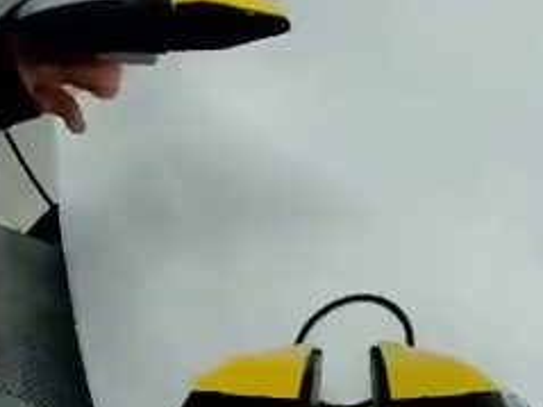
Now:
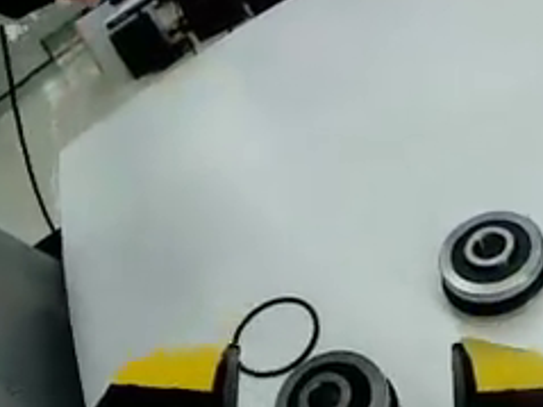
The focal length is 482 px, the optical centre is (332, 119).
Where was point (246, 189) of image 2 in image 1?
[284, 146]
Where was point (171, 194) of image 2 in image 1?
[189, 157]
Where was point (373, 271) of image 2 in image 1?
[481, 251]
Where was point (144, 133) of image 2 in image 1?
[149, 86]
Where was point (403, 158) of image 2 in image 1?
[487, 95]
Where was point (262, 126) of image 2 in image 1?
[292, 66]
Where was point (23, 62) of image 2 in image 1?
hidden
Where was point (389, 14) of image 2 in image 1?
out of view
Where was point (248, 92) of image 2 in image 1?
hidden
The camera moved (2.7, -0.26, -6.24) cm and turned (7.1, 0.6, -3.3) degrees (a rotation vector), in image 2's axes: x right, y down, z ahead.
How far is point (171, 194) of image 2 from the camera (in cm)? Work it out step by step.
Match in image 1: (189, 157)
Lens distortion: too large to triangulate
Depth ≈ 34.6 cm
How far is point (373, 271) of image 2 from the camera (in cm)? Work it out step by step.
Match in image 1: (481, 251)
Lens distortion: too large to triangulate
Depth ≈ 20.9 cm
